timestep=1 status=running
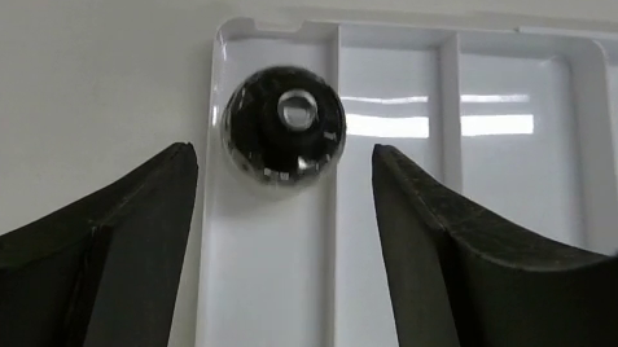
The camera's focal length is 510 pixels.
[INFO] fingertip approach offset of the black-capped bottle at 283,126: 4.9 cm
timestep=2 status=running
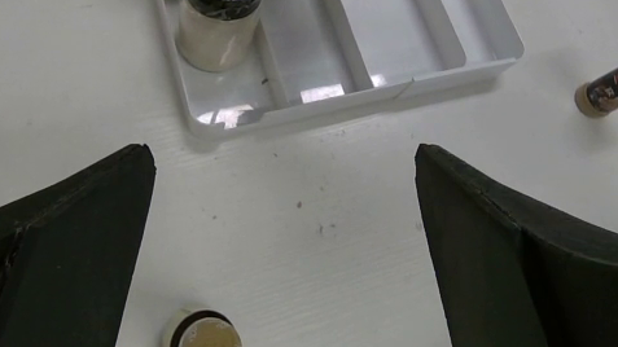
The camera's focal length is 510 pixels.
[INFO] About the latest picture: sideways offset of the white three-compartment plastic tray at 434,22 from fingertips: Right: 14.1 cm
